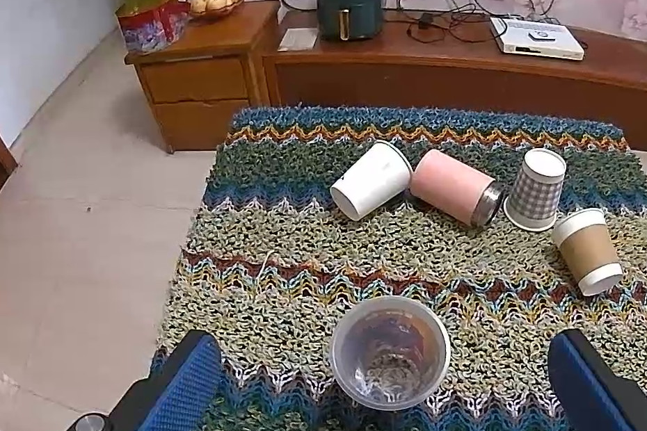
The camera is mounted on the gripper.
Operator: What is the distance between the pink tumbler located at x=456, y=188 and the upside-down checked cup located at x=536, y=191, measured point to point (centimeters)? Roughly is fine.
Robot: The distance is about 10 centimeters.
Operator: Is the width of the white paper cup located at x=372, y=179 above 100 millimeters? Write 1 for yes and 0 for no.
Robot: 0
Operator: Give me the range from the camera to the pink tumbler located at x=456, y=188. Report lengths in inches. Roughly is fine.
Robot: That's 20 inches.
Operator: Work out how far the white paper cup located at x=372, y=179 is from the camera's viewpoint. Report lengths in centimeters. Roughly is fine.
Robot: Maybe 50 centimeters.
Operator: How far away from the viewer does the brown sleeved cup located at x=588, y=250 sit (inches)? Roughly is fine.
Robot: Roughly 17 inches from the viewpoint.
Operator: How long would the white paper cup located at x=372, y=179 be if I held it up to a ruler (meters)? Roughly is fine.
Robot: Maybe 0.10 meters.
